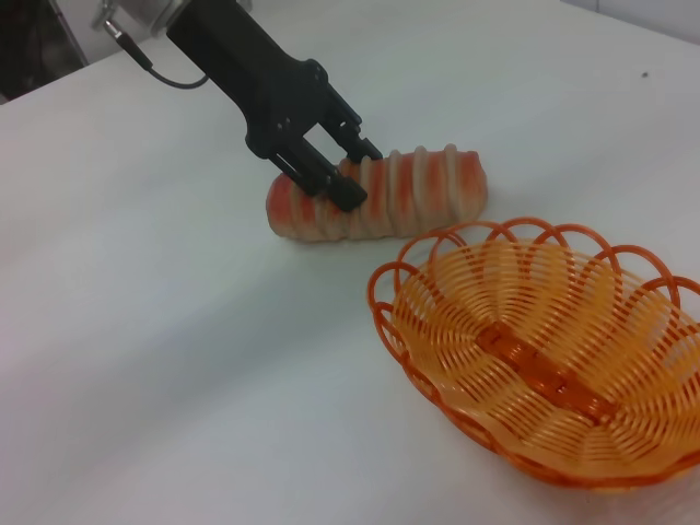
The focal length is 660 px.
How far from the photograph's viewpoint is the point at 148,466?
353 millimetres

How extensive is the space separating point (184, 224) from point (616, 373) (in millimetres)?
337

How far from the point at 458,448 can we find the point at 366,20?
54.1 centimetres

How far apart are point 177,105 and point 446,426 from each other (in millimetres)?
488

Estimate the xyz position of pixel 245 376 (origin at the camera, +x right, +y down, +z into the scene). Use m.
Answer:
(-0.064, 0.065, 0.382)

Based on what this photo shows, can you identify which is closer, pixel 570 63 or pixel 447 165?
pixel 447 165

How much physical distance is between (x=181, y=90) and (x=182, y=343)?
384 millimetres

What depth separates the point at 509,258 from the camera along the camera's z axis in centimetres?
35.5

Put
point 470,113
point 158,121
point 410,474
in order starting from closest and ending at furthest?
1. point 410,474
2. point 470,113
3. point 158,121

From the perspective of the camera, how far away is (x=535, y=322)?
342 mm

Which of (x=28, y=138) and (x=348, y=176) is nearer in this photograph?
(x=348, y=176)

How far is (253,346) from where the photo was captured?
1.309 ft

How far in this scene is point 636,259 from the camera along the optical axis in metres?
0.37

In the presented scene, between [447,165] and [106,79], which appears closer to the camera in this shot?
[447,165]

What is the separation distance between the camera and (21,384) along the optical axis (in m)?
0.43

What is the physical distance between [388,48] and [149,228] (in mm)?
299

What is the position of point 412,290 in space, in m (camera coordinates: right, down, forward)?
(0.030, 0.014, 0.358)

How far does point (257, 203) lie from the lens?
1.678 ft

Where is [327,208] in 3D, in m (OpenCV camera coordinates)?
(-0.019, -0.036, 0.426)

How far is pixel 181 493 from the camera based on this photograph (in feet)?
1.10

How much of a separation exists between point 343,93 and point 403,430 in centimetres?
37.1

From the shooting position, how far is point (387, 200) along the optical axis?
16.45 inches

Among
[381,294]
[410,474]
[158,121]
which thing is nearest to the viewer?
[410,474]
